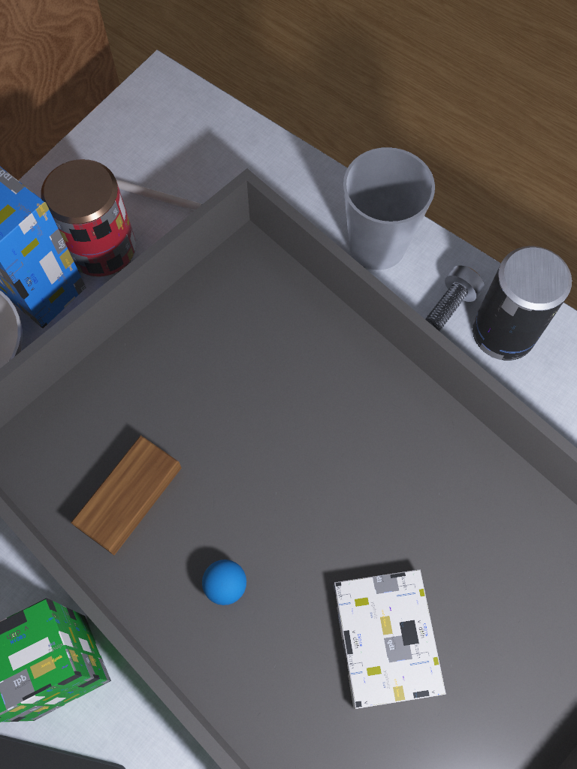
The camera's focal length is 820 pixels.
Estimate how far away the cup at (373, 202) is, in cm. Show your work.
Actual span ≈ 8.3 cm
Endpoints: (343, 187), (418, 225)
Apparent span = √((418 − 343)² + (225 − 187)²) = 84 px
Distance from the camera = focal length × actual span ÷ apparent span = 820 × 8.3 ÷ 84 = 81.0 cm
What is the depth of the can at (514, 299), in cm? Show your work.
Actual span ≈ 6.4 cm
Endpoints: (491, 284), (549, 322)
Apparent span = √((549 − 491)² + (322 − 284)²) = 69 px
Distance from the camera = focal length × actual span ÷ apparent span = 820 × 6.4 ÷ 69 = 76.1 cm
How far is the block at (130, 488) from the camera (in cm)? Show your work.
Actual span ≈ 10.2 cm
Endpoints: (92, 539), (161, 449)
Apparent span = √((161 − 92)² + (539 − 449)²) = 113 px
Distance from the camera = focal length × actual span ÷ apparent span = 820 × 10.2 ÷ 113 = 74.0 cm
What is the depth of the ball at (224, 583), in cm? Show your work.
Actual span ≈ 3.9 cm
Endpoints: (224, 559), (224, 604)
Apparent span = 604 − 559 = 45 px
Distance from the camera = focal length × actual span ÷ apparent span = 820 × 3.9 ÷ 45 = 71.1 cm
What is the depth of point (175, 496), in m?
0.782
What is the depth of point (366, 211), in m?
0.877
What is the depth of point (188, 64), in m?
1.779
